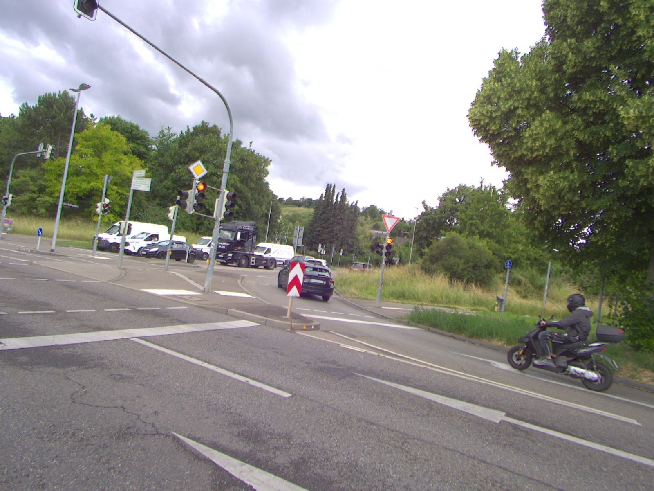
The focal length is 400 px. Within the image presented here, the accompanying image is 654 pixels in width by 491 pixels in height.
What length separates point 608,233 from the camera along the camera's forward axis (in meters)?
10.3

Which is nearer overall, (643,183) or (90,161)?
(643,183)

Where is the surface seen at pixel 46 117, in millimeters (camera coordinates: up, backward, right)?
(14562, -47659, -33222)

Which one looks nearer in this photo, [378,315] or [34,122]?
[378,315]

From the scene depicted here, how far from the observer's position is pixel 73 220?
152ft

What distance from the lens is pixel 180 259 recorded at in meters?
28.9

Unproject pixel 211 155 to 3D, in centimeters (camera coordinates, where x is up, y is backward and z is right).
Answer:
(1180, -5549, -1590)

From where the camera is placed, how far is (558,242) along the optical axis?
12014mm

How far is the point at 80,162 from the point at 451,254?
137ft

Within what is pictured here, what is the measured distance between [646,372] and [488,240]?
24445 mm

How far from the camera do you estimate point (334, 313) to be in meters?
13.3

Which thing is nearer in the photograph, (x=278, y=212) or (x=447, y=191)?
(x=447, y=191)

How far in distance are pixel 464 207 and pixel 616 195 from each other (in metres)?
33.1

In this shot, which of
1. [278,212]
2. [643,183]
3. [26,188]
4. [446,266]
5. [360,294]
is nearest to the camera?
[643,183]

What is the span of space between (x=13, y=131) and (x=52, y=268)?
47822mm

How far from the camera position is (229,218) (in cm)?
1261

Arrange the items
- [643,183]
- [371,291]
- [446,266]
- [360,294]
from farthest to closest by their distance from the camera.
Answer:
[446,266] → [371,291] → [360,294] → [643,183]

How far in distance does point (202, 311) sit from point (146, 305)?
122 centimetres

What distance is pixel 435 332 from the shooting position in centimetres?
1275

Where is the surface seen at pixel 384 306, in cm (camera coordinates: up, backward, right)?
(-270, -1861, 263)

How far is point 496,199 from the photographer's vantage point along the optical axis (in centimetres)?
3504

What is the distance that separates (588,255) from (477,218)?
3054 centimetres

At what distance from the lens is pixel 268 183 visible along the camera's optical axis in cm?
6286
